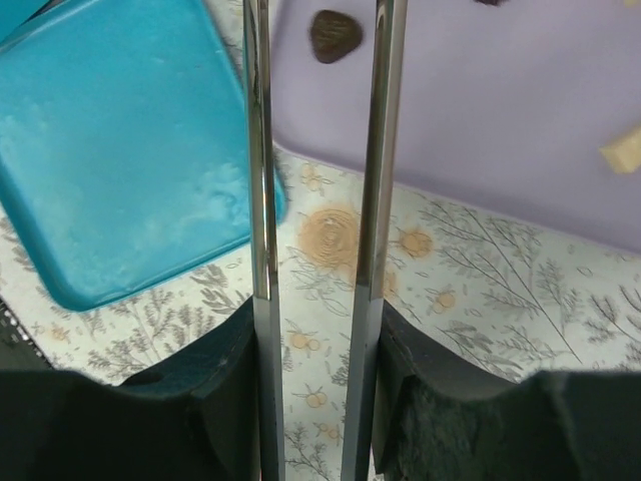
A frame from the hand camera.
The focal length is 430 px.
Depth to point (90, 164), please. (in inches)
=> 11.6 inches
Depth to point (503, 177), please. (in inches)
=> 10.9 inches
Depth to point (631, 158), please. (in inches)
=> 10.0 inches
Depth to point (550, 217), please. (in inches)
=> 10.9 inches
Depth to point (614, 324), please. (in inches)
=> 11.4 inches
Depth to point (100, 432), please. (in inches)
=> 1.6 inches
